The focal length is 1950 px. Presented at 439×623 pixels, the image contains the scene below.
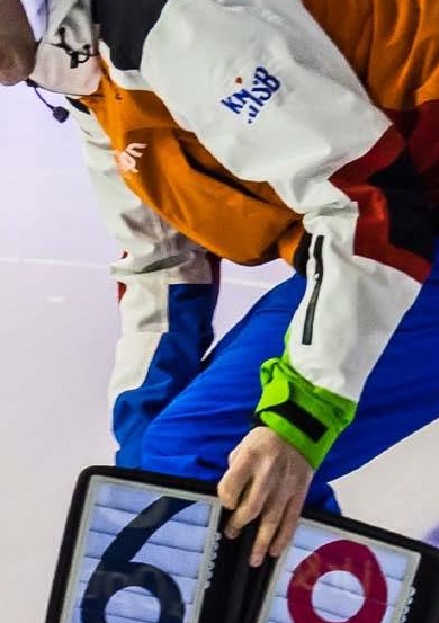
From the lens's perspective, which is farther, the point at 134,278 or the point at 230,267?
the point at 230,267

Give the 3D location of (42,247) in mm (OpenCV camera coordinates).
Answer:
(-371, -134, 4067)

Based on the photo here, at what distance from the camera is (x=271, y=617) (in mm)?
1968

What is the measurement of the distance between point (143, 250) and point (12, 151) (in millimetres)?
2441

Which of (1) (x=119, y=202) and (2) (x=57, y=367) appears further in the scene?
(2) (x=57, y=367)

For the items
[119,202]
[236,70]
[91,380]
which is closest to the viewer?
[236,70]

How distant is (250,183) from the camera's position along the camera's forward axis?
1.97 m

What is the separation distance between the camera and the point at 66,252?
4044 millimetres

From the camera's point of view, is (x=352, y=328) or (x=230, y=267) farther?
(x=230, y=267)

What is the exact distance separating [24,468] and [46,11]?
1.18 metres

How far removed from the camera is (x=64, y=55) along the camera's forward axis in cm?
199

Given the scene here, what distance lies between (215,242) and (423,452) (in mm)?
1011

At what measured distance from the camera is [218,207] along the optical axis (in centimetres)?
202

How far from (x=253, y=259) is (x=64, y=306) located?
1.67m

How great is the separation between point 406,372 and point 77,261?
1.98 metres

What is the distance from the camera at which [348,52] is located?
2042mm

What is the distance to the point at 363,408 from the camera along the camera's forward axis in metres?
2.05

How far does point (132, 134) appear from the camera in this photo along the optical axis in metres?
2.02

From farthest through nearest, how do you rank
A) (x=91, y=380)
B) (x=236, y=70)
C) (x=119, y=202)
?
(x=91, y=380) > (x=119, y=202) > (x=236, y=70)

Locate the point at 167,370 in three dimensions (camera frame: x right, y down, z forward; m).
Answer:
(-0.06, 0.07, 2.35)

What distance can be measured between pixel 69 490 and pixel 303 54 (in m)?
1.19

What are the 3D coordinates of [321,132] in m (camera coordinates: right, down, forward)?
(0.10, -0.17, 1.83)

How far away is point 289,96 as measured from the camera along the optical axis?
1827 mm
